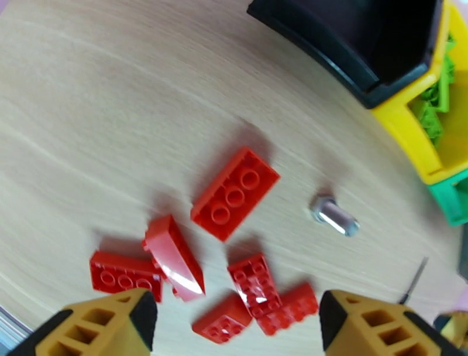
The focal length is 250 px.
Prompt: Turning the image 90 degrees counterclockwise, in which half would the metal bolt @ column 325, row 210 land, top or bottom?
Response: top

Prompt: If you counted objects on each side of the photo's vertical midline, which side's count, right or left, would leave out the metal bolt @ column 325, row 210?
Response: left

